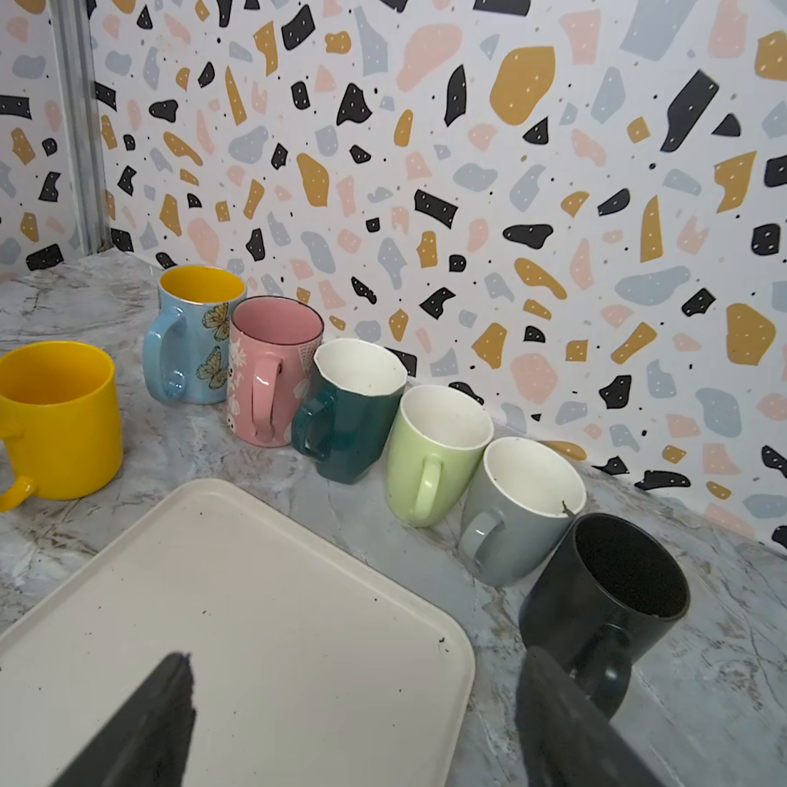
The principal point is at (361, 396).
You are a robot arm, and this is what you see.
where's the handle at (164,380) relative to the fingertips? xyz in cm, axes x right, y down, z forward (-18.5, -6.9, 37.2)
